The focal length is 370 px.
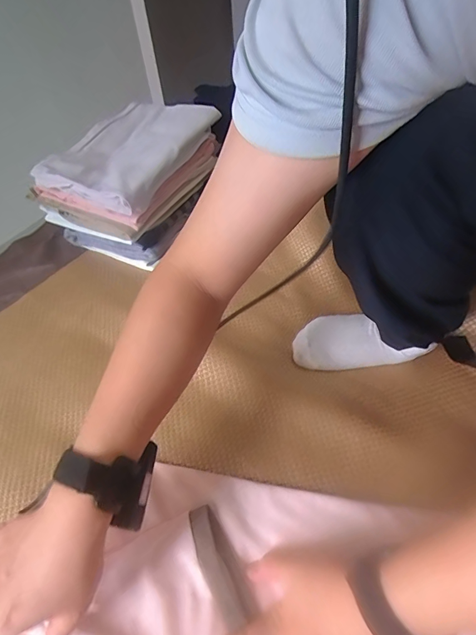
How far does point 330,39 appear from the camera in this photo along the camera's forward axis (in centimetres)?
16.1

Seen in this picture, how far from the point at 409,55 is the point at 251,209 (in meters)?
0.112

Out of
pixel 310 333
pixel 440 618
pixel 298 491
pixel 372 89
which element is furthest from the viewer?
pixel 310 333

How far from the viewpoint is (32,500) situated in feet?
1.262

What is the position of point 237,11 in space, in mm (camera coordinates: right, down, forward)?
(-5, -1687, 2061)

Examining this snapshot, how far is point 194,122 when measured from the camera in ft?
1.991

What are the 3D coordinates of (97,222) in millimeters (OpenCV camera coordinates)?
(-207, -140, 549)

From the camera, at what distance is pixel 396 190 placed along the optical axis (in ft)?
0.739

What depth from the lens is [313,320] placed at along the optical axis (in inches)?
21.70

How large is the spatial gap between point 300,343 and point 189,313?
0.267m

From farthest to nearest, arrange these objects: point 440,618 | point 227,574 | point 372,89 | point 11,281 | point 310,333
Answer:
point 11,281
point 310,333
point 227,574
point 440,618
point 372,89

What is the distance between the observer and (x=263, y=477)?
0.389 metres

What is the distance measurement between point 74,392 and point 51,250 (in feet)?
1.075

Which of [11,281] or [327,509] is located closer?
[327,509]

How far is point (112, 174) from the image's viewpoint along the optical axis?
0.532 metres

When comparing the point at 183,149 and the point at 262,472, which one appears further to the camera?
the point at 183,149

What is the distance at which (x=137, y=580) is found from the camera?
0.328 metres

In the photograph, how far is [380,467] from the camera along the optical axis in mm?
392

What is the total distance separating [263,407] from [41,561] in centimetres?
25.7

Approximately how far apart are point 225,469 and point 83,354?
257 mm

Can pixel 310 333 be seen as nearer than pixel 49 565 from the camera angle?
No

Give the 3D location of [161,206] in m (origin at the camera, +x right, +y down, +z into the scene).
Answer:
(-0.118, -0.173, 0.578)

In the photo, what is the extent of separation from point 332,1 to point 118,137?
54.5 centimetres
